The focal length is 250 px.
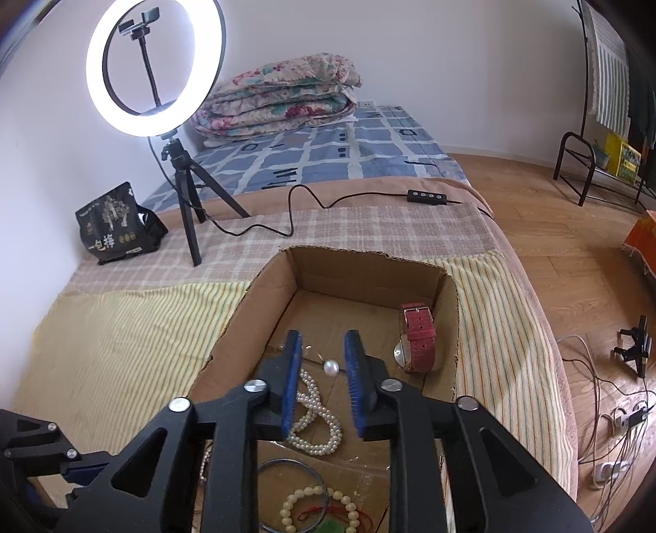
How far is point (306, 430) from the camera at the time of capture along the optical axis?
0.583ft

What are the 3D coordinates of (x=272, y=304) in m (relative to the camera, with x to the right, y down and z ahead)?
(-0.049, 0.031, 0.244)

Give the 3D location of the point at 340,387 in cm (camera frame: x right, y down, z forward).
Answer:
(1.5, 9.8, 20.2)

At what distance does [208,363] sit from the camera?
0.568 ft

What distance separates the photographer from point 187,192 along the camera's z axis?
0.34m

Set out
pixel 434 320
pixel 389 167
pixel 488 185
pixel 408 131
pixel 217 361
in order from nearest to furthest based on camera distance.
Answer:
1. pixel 217 361
2. pixel 434 320
3. pixel 389 167
4. pixel 408 131
5. pixel 488 185

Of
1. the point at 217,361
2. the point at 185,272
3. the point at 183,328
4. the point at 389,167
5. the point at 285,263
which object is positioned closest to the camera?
the point at 217,361

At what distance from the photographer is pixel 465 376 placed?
188 mm

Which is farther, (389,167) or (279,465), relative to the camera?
(389,167)

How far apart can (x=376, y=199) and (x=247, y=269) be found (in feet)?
0.79

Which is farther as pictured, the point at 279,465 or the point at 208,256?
the point at 208,256

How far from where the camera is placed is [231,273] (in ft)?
1.09

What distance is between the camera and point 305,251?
9.69 inches

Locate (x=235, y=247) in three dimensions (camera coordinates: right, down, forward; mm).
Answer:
(-135, -40, 376)

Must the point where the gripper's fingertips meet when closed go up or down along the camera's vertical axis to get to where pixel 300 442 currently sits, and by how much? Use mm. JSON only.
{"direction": "down", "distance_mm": 96}

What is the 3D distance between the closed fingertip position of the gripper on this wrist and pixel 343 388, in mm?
96

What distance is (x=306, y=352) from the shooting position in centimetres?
22.8

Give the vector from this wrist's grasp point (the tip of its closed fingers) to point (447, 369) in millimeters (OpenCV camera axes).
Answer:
(86, 30, 21)

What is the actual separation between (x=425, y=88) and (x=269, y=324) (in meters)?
1.51

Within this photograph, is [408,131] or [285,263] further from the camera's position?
[408,131]

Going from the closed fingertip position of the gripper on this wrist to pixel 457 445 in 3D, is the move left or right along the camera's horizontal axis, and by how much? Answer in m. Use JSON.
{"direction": "right", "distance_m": 0.038}

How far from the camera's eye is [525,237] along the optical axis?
0.74 meters

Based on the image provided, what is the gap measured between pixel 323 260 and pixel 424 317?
113mm

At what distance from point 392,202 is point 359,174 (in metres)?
0.15

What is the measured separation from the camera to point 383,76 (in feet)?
3.48

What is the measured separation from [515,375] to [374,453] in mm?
147

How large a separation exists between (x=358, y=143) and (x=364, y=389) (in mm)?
746
